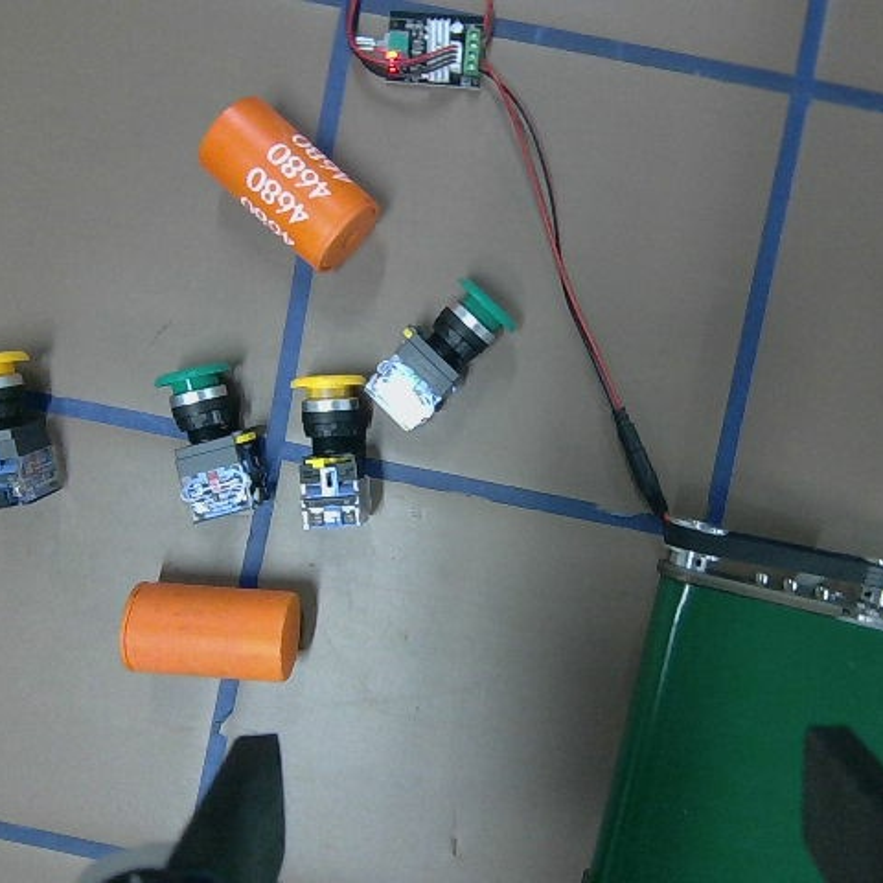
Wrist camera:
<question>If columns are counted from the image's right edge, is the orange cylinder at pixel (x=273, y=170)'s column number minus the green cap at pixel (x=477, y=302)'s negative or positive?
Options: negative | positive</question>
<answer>positive</answer>
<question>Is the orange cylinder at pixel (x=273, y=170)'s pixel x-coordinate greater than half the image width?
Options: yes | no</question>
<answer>no</answer>
